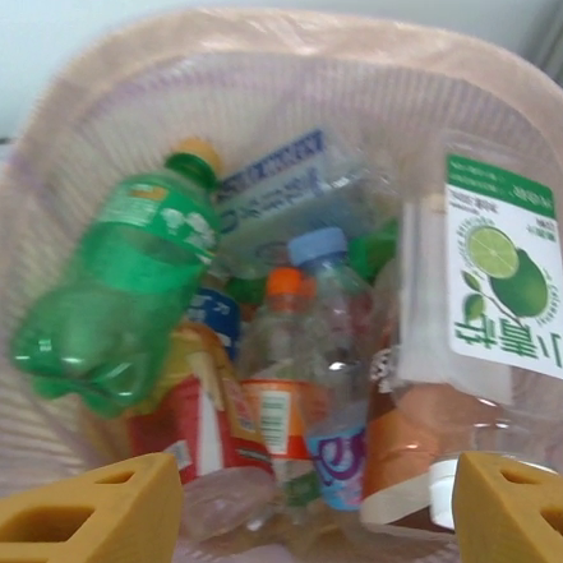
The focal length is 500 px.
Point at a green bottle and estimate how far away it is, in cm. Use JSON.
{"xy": [91, 338], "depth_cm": 19.5}
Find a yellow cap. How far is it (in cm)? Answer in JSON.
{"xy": [195, 147], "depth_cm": 29.1}
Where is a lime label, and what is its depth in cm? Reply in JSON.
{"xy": [511, 315], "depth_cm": 17.6}
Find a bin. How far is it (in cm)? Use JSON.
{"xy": [241, 79], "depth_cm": 27.3}
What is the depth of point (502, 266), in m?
0.186
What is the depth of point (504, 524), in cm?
7.0
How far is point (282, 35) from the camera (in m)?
0.248
